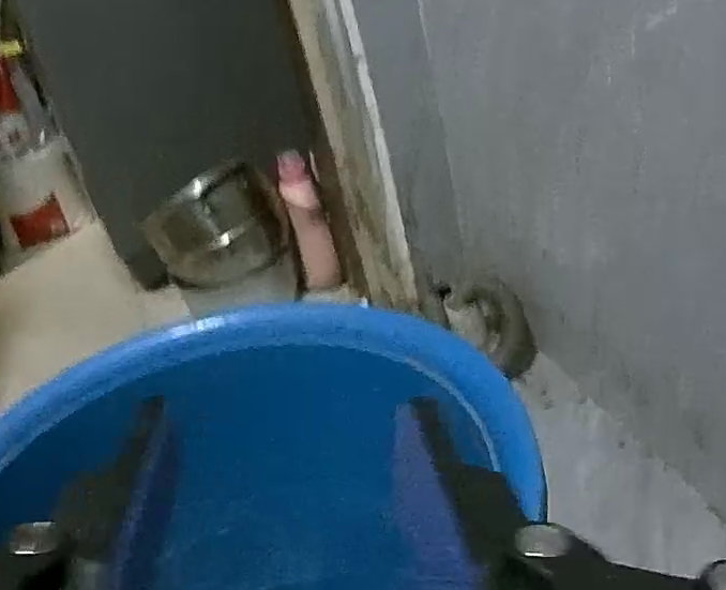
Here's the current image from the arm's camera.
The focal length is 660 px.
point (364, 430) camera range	33.9 cm
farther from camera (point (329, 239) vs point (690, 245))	Point (329, 239)
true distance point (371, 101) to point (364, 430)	57.1 cm
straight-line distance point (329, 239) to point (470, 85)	38.9 cm
